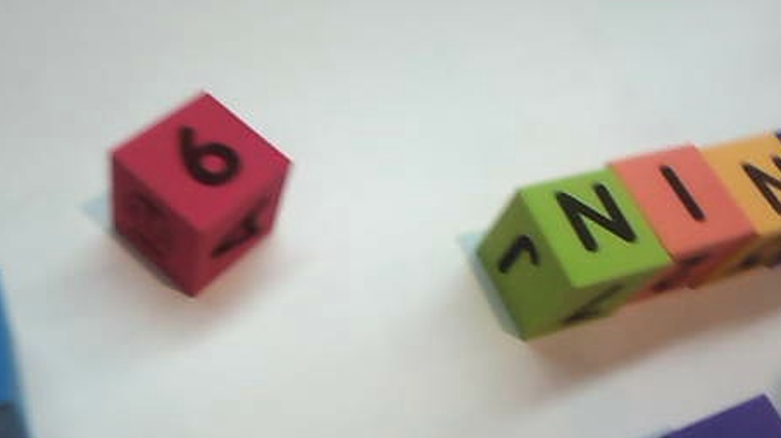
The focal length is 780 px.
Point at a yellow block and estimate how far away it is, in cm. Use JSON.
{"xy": [780, 199], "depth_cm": 35.4}
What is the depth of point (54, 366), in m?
0.298
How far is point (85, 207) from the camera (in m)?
0.339
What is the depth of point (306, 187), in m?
0.369
